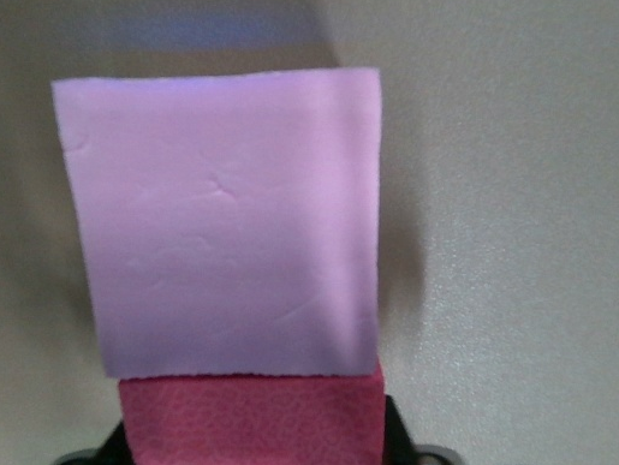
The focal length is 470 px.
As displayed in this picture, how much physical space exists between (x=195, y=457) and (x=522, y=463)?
0.13 meters

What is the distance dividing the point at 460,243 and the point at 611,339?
0.207ft

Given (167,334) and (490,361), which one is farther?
(490,361)

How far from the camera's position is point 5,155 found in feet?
0.49

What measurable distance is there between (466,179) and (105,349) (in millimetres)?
113

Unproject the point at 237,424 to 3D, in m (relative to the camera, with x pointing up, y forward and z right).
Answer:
(-0.043, 0.103, -0.016)

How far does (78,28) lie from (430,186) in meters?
0.12

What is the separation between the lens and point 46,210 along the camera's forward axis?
0.504 feet

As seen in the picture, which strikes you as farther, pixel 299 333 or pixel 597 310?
pixel 597 310

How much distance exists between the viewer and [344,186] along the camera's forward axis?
0.09m

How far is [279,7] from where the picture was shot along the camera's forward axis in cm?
13.5

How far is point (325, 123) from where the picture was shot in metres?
0.09

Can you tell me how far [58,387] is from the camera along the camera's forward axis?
17.3 centimetres

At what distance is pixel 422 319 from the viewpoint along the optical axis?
0.524ft

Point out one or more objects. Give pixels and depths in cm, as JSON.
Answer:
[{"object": "red block", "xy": [257, 455], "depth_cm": 10.5}, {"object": "pink block", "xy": [228, 221], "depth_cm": 9.0}]

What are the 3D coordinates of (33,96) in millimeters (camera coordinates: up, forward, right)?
(43, 144, -87)

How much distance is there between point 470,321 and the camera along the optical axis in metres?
0.16
